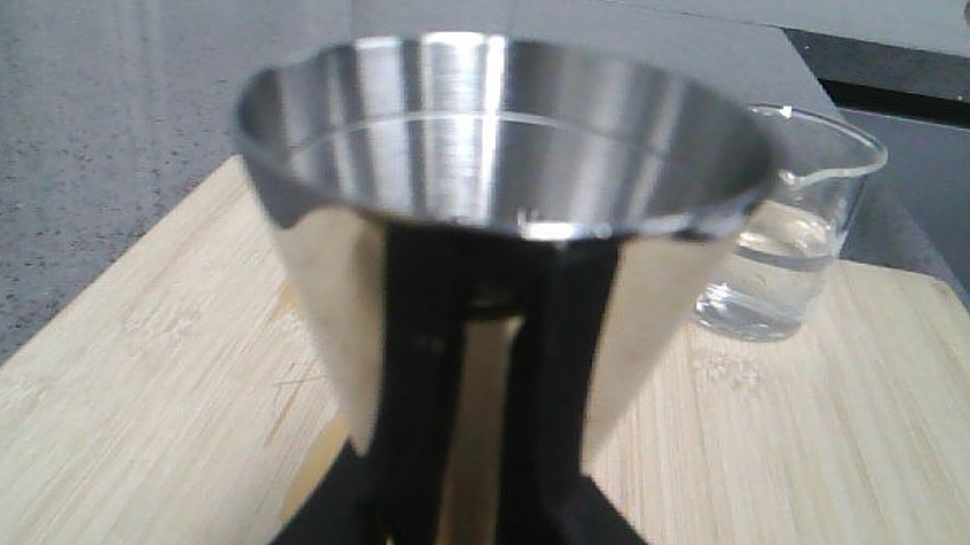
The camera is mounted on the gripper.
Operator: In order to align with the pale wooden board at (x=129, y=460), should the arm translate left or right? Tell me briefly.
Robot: Left, that's it.
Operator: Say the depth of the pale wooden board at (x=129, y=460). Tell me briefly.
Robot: About 17.9 cm from the camera.
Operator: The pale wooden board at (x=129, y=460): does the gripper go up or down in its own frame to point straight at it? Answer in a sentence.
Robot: Shift down.
